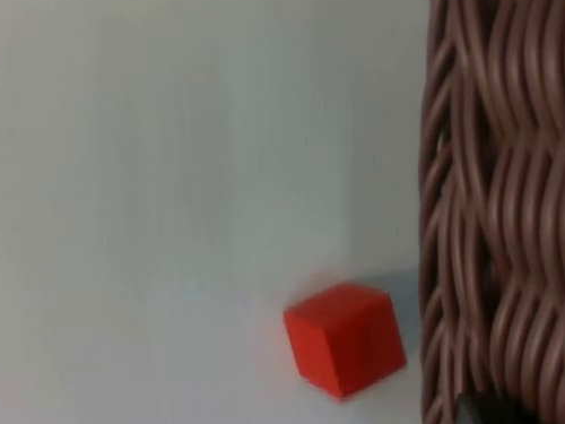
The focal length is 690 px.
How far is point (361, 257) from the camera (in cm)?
26.9
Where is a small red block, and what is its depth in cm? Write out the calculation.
Location: (346, 339)
Opposite edges: (294, 357), (396, 323)
Apparent size = √((396 - 294)² + (357 - 323)²) = 108 px
Real size ≈ 3.9 cm
Distance from the camera = focal length × real size / apparent size = 690 × 3.9 / 108 = 24.9 cm
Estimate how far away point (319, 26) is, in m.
0.25
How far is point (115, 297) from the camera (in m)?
0.23
